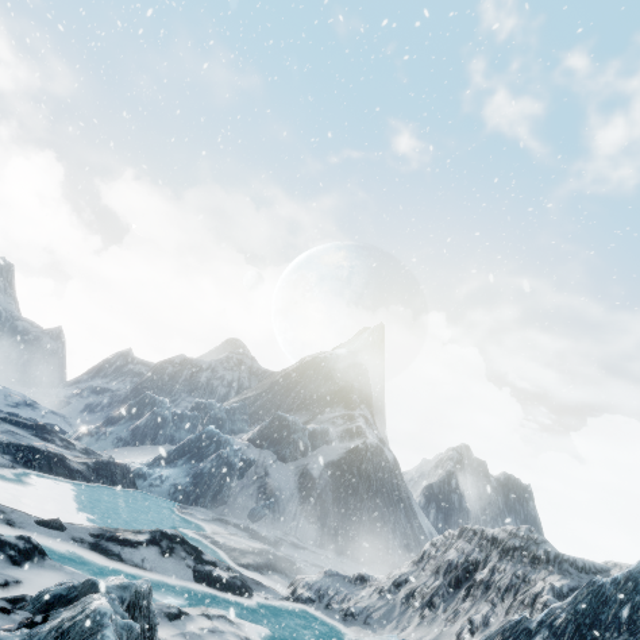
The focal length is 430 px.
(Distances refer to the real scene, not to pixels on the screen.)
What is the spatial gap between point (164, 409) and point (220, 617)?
41104 mm

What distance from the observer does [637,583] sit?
10.7m

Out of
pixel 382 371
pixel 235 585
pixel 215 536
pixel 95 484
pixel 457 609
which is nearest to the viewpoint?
pixel 235 585

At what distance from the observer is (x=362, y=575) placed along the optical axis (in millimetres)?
17330

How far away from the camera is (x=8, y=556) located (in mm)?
9002

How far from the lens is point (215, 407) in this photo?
5510 cm

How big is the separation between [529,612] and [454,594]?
2781 millimetres

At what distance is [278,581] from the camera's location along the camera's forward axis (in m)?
17.6

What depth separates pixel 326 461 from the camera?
42.0 m

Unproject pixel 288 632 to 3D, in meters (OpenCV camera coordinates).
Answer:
(-0.93, 9.31, 12.79)

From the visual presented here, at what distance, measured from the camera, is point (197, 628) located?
9.23 meters

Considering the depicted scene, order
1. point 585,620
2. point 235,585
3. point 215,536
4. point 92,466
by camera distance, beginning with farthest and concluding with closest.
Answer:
point 92,466 → point 215,536 → point 235,585 → point 585,620

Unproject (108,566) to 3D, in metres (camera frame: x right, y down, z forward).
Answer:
(-5.65, 6.68, 11.69)

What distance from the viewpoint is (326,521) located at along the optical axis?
3579 cm

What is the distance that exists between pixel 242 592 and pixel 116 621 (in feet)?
29.5

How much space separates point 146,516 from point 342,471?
21192mm

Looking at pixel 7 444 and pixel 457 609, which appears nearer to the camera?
pixel 457 609

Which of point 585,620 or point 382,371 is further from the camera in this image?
point 382,371

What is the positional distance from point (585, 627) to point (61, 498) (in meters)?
19.3

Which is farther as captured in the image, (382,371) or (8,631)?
(382,371)

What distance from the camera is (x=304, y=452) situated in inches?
1689

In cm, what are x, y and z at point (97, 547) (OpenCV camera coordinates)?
(-624, 648, 1228)

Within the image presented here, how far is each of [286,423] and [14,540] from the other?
116 ft
